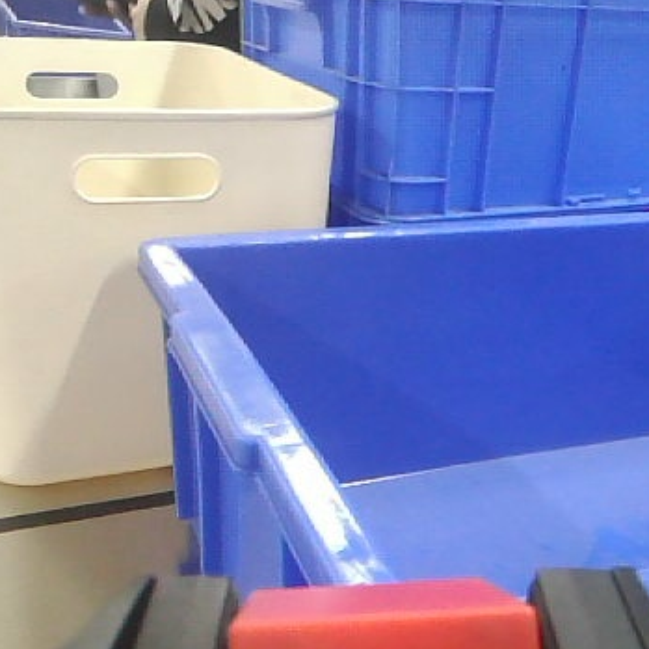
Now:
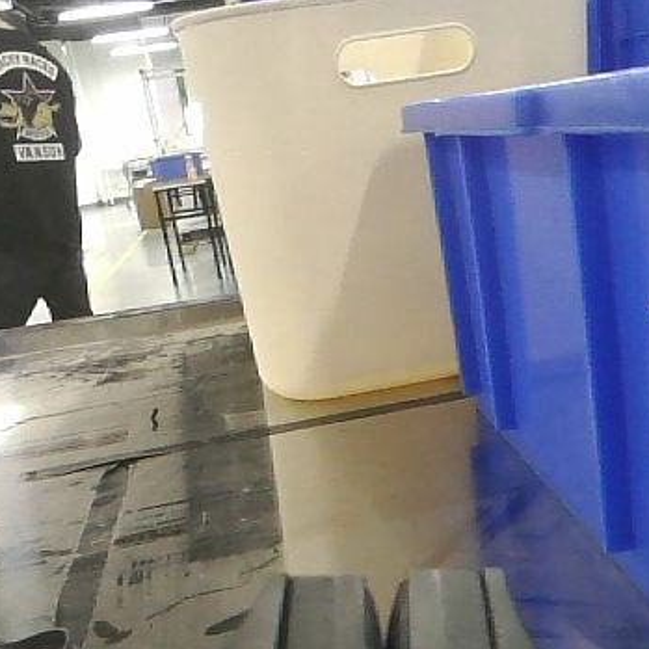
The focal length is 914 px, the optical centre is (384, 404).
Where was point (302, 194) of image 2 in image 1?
[24, 298]
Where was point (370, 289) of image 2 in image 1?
[93, 390]
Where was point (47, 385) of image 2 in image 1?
out of view
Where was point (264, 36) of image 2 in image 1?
out of view
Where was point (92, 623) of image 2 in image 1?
out of view
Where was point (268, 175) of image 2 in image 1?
out of view
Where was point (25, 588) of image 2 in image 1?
out of view
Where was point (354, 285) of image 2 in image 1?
[75, 386]
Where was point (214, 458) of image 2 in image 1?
out of view
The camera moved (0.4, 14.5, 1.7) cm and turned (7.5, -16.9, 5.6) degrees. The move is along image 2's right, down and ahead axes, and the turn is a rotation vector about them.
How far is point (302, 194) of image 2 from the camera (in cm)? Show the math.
In image 1: (24, 298)
Lens distortion: small
Without the rotation = (24, 298) rotated by (-7.5, 16.9, -5.6) degrees = (309, 442)
Parallax in y = 442 - 194 = 248 px
Pixels from centre = 442 - 404 = 38 px
Depth = (focal length * move down - pixels from centre * move ahead) / parallax = (914 * 14.5 - 38 * 1.7) / 248 = (13253 - 64.6) / 248 = 13188.4 / 248 = 53.2 cm
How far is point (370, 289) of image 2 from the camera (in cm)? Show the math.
In image 1: (93, 390)
Lens distortion: small
Without the rotation = (93, 390) rotated by (-7.5, 16.9, -5.6) degrees = (376, 523)
Parallax in y = 523 - 289 = 234 px
Pixels from centre = 523 - 404 = 119 px
Depth = (focal length * move down - pixels from centre * move ahead) / parallax = (914 * 14.5 - 119 * 1.7) / 234 = (13253 - 202.3) / 234 = 13050.7 / 234 = 55.8 cm
